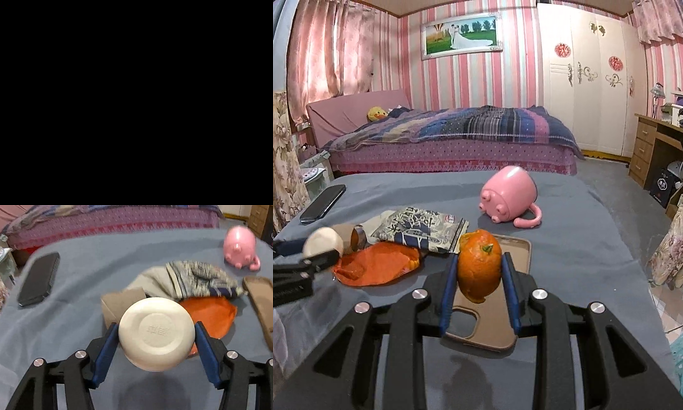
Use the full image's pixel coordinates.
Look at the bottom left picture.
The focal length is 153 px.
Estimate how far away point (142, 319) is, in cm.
11.2
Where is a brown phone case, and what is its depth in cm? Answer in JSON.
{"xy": [270, 310], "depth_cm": 19.9}
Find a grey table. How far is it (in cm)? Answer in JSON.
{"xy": [77, 269], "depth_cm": 28.0}
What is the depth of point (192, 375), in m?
0.142
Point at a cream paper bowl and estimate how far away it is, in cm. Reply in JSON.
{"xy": [156, 347], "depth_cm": 10.1}
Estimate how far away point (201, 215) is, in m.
1.039
